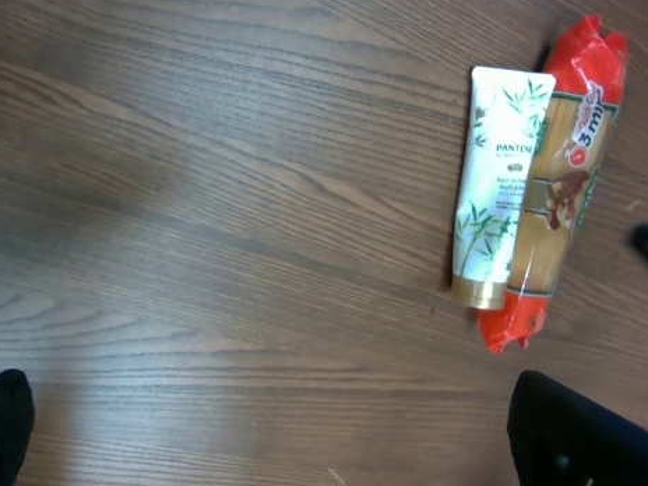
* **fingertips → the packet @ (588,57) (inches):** 17.2
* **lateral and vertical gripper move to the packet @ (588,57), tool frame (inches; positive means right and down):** (10.9, -1.6)
